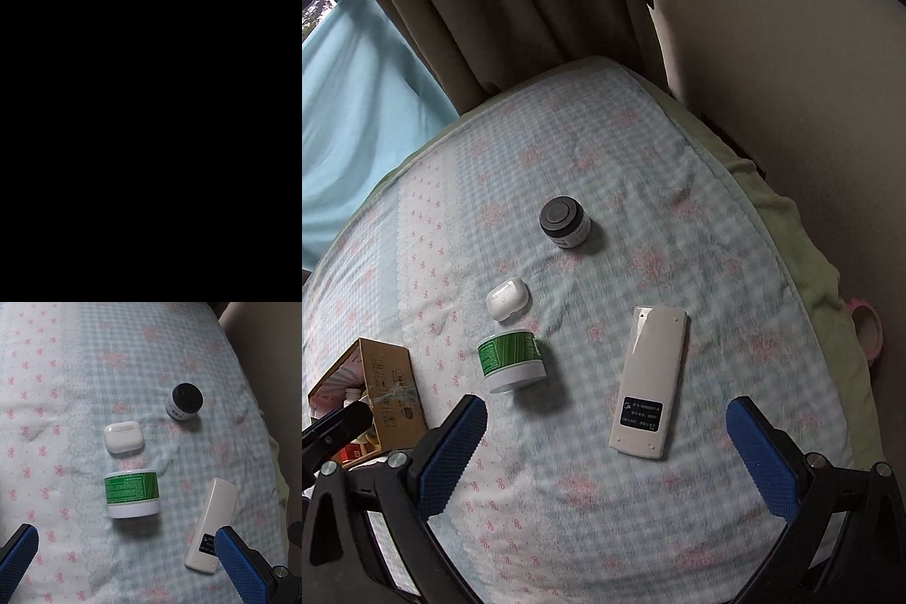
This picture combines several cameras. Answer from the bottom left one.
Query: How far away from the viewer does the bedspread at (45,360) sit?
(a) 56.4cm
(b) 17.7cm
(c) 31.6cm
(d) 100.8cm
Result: (c)
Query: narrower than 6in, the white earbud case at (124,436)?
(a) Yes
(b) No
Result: (a)
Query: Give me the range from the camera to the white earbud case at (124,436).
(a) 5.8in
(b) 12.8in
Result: (b)
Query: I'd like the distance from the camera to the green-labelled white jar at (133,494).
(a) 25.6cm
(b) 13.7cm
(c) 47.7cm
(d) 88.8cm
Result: (a)
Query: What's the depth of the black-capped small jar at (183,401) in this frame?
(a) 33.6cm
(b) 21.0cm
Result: (a)
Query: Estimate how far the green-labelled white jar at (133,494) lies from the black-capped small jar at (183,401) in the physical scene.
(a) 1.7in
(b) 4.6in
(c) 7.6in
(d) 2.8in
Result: (c)
